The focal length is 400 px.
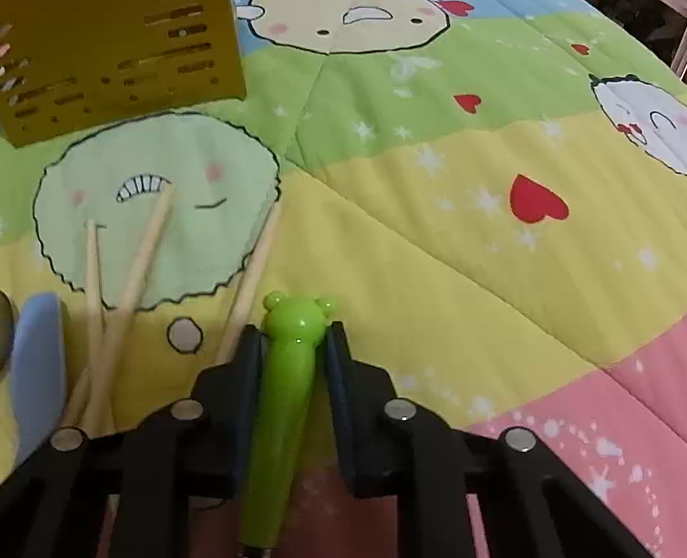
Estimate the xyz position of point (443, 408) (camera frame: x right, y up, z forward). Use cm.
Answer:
(3.1, -4.0, 11.6)

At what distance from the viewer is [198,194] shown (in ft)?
0.504

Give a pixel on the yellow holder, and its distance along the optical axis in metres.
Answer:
[95,18], 0.129 metres

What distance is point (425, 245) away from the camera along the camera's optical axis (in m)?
0.144

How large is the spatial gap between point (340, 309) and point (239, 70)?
135 mm

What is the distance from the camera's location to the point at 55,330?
110 millimetres

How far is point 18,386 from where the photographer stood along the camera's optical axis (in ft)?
0.342

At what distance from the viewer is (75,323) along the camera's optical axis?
124 millimetres

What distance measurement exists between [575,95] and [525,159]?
79 mm

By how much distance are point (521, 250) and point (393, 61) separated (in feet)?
0.424

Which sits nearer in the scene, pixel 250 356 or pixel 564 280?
pixel 250 356

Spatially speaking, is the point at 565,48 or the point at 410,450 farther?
the point at 565,48

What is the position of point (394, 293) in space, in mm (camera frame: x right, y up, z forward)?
(17, -5, 135)

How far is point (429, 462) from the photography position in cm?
6.9

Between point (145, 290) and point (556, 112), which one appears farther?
point (556, 112)

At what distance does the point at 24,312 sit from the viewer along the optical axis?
0.113 meters

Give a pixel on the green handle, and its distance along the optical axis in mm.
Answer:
(282,407), 107 mm

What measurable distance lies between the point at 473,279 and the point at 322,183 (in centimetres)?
7.1

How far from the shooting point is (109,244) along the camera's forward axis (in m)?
0.139
